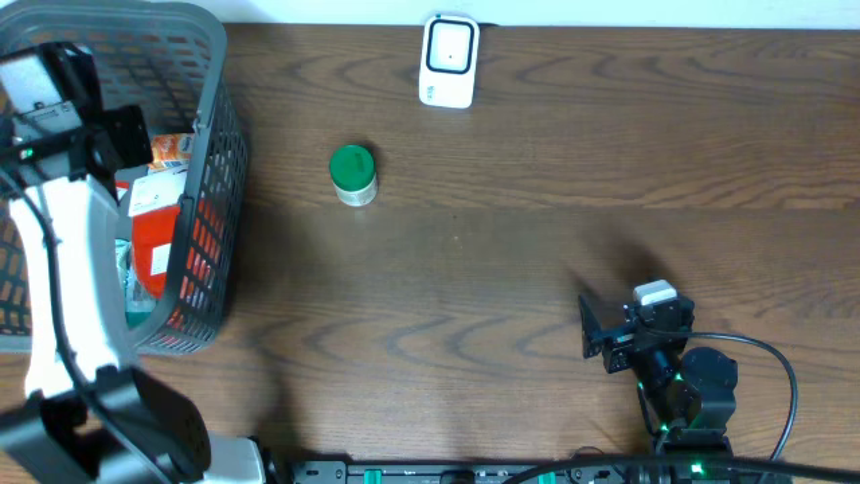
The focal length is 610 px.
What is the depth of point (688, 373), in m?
0.627
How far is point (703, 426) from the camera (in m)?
0.639
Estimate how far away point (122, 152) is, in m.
0.678
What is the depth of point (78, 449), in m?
0.448
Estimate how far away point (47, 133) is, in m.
0.539
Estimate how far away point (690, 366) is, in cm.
63.2
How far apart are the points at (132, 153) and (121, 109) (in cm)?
4.9
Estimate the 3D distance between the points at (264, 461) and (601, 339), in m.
0.423
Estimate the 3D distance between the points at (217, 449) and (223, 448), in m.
0.023
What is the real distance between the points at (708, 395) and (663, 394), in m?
0.090
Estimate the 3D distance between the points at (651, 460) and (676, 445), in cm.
3.4
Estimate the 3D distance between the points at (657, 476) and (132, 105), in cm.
70.6
